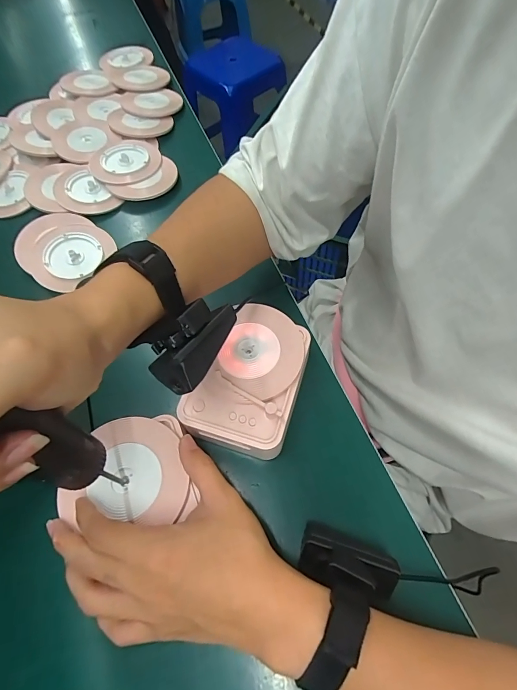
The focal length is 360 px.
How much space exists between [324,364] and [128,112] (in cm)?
53.0

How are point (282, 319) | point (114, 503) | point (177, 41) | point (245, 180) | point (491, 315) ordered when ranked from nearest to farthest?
point (491, 315)
point (114, 503)
point (245, 180)
point (282, 319)
point (177, 41)

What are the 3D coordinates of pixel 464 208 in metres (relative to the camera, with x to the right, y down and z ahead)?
(0.113, -0.075, 0.200)

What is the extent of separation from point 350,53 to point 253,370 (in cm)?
23.8

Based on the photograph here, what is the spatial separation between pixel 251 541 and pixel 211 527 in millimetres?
31

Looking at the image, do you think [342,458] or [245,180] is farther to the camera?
[342,458]

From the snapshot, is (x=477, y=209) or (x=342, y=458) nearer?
(x=477, y=209)

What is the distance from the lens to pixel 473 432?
26.6cm

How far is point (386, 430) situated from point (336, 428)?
0.053 m

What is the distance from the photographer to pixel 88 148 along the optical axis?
54.2cm

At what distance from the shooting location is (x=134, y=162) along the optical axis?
0.526m

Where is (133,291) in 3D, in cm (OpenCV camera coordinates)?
(-7.6, -3.3, 22.1)

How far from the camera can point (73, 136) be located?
21.67 inches

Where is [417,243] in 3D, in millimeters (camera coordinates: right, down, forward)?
(106, -67, 242)

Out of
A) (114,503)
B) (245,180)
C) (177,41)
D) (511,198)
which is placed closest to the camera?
(511,198)

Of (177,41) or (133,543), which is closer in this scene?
(133,543)

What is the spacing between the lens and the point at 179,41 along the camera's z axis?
168.7cm

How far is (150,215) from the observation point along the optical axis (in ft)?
1.662

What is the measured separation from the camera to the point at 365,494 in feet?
1.138

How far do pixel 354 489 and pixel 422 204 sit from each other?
0.259 meters

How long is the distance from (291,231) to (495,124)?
0.587ft

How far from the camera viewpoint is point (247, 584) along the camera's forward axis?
23.5cm

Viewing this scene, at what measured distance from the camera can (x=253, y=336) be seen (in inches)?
13.84
